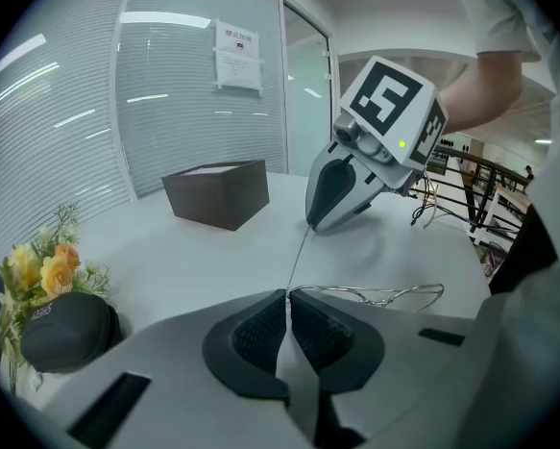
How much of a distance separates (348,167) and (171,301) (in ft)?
0.803

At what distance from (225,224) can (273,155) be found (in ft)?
3.347

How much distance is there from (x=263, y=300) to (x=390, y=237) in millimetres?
208

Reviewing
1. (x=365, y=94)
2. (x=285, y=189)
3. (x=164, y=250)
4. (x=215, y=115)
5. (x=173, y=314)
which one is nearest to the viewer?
(x=365, y=94)

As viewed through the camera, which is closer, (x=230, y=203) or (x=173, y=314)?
(x=173, y=314)

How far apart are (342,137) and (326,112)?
1.998m

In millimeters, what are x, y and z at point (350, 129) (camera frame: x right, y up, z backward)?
(65, 89, -112)

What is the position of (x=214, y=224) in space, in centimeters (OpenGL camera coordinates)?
(-11.8, 0.0, -25.1)

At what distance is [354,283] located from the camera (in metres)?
0.136

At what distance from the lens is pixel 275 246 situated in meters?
0.199

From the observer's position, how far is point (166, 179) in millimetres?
257

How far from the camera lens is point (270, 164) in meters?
1.102

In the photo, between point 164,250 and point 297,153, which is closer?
point 164,250

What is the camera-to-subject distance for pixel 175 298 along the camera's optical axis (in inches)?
5.17

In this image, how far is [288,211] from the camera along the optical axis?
29.0 cm

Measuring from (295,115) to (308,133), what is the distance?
0.297 m

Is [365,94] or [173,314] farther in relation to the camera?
[173,314]

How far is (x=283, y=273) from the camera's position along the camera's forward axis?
6.23 inches

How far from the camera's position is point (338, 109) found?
153.7 centimetres

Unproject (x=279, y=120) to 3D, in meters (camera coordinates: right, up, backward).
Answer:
(-0.015, 0.830, -1.009)

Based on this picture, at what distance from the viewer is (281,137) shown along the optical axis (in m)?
1.096

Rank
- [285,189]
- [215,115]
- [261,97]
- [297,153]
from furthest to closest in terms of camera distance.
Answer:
1. [297,153]
2. [261,97]
3. [215,115]
4. [285,189]

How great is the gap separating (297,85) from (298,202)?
1.444 m
